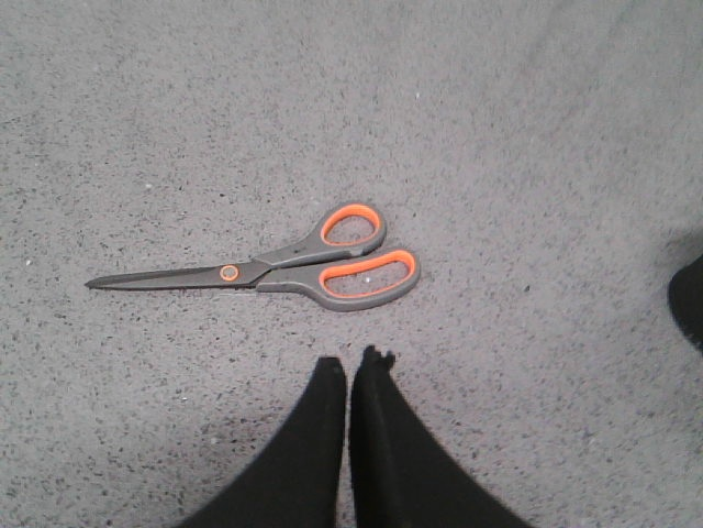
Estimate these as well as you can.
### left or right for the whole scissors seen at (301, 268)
The answer is left.

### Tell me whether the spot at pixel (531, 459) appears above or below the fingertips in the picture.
The spot at pixel (531, 459) appears below the fingertips in the picture.

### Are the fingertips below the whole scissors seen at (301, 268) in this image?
Yes.

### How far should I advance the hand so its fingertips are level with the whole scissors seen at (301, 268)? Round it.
Approximately 0.21 meters.

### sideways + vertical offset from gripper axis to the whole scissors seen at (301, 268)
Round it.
It's 0.03 meters left and 0.06 meters down in the gripper's frame.

